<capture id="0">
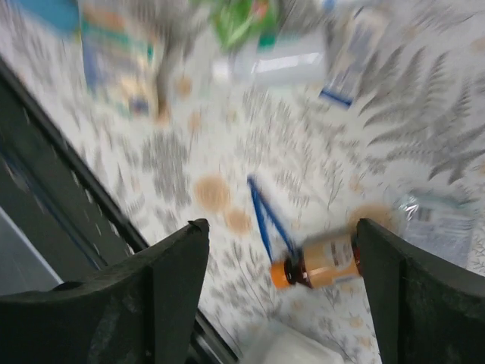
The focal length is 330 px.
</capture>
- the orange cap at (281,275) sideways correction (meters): left 0.002
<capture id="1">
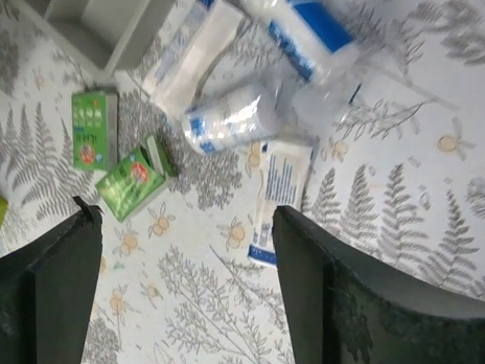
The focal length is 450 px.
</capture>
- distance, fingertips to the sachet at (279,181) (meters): 0.143
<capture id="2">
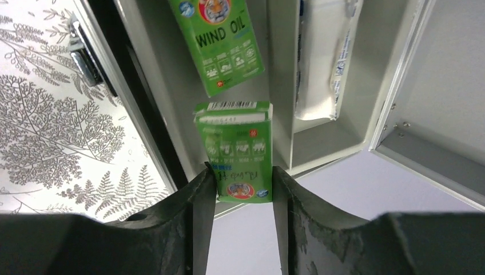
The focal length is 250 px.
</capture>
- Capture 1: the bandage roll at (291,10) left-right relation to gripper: right
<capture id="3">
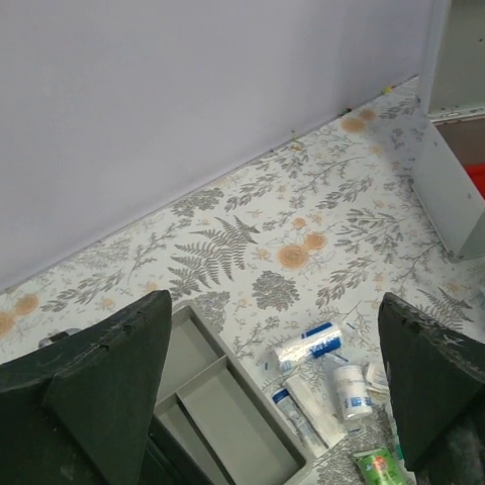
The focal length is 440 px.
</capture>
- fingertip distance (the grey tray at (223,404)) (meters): 0.375
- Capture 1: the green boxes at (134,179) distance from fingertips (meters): 0.177
